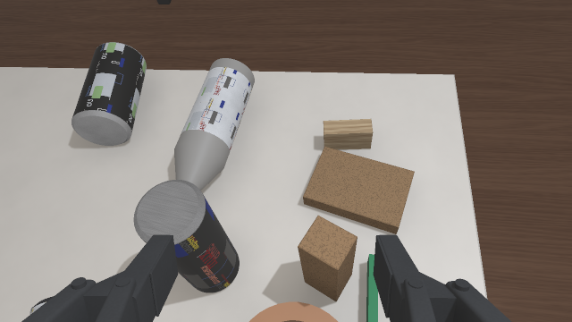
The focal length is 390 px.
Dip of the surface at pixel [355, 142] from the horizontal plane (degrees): 90°
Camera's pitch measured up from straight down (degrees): 33°
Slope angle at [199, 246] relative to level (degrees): 90°
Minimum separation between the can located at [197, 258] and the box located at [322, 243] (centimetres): 6.6 centimeters
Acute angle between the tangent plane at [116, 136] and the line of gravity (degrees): 0°
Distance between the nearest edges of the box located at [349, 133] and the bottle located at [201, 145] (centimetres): 9.7 centimeters
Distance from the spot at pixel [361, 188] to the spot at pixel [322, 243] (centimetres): 12.6 centimeters
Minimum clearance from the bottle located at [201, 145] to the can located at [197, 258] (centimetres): 3.1 centimeters
